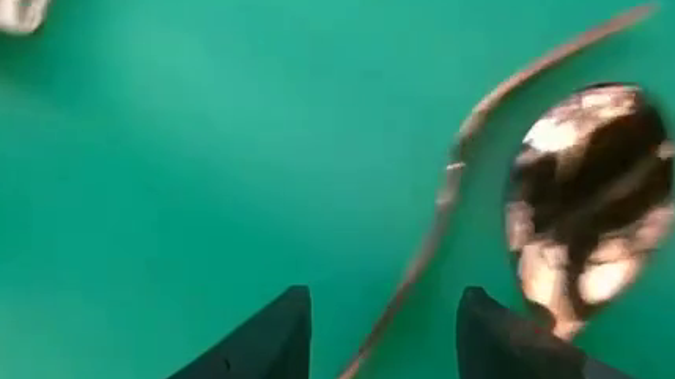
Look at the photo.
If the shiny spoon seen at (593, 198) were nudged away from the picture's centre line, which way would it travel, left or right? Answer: right
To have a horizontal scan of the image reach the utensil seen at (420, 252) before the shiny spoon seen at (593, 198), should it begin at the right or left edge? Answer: left
